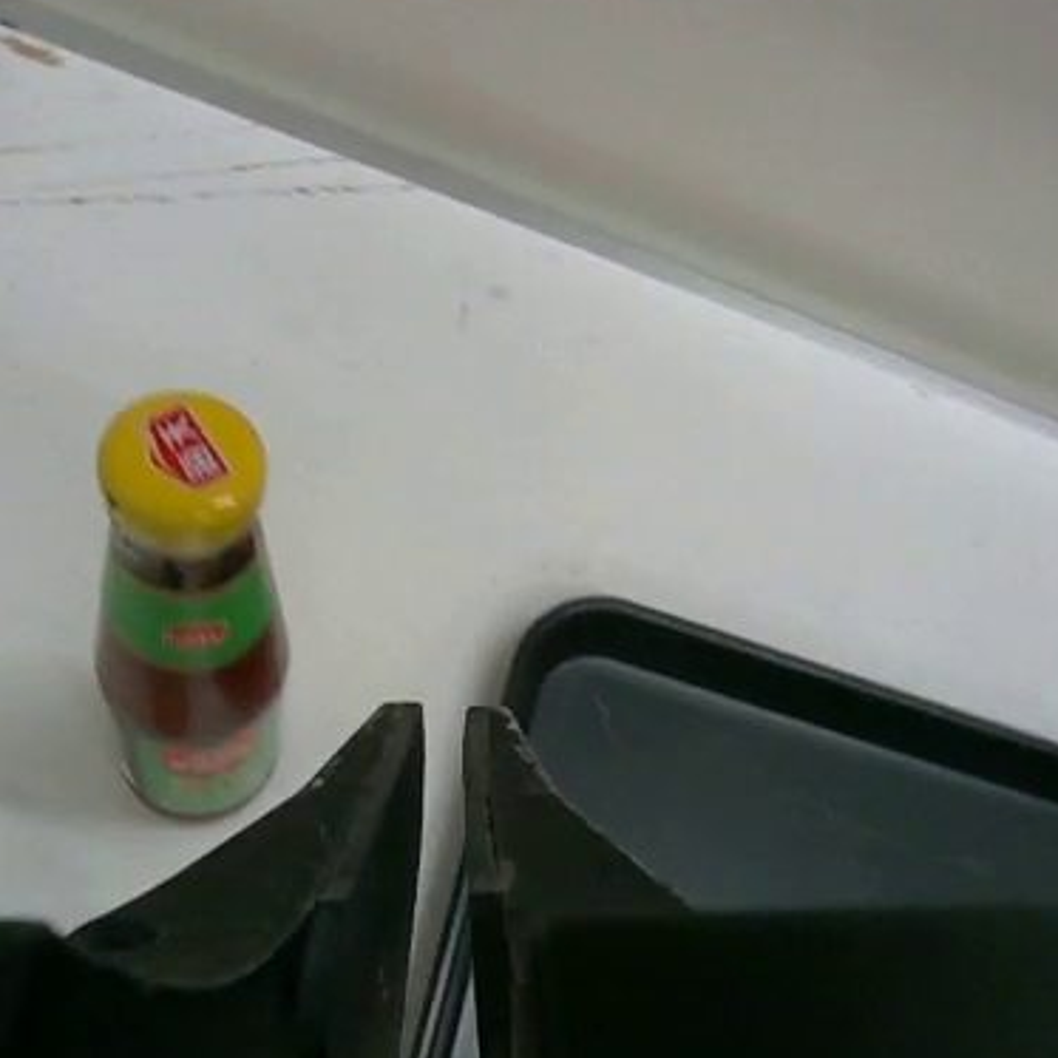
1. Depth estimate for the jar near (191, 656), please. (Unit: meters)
Somewhere near 0.260 m.
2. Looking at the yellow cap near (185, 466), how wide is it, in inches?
About 1.2 in.
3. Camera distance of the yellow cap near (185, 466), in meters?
The depth is 0.217 m.
